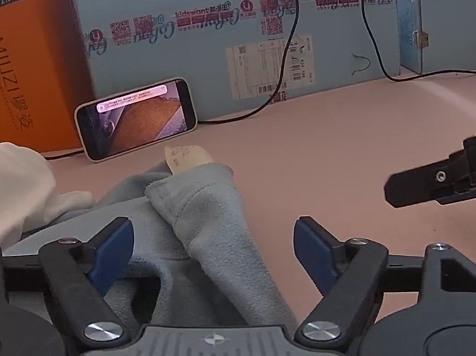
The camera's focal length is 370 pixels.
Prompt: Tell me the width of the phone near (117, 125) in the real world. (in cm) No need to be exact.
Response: Approx. 7 cm.

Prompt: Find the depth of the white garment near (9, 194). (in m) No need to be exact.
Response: Approx. 0.22 m.

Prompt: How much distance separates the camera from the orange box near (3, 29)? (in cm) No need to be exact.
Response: Approx. 42 cm.

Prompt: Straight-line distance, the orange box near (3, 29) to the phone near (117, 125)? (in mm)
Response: Approx. 205 mm.

